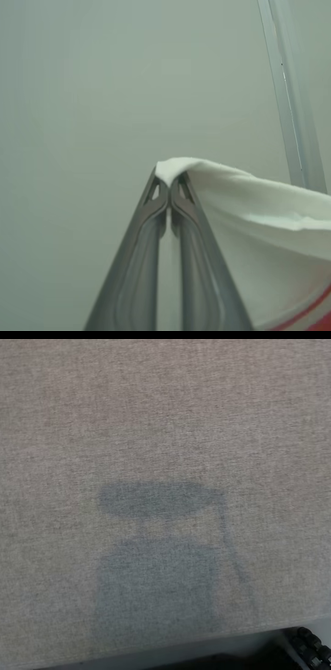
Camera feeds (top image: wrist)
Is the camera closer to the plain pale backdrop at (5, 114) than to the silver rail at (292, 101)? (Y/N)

Y

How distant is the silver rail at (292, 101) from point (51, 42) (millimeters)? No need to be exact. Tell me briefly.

About 520 mm, straight-line.

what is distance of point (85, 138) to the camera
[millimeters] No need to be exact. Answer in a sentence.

Its depth is about 440 mm.

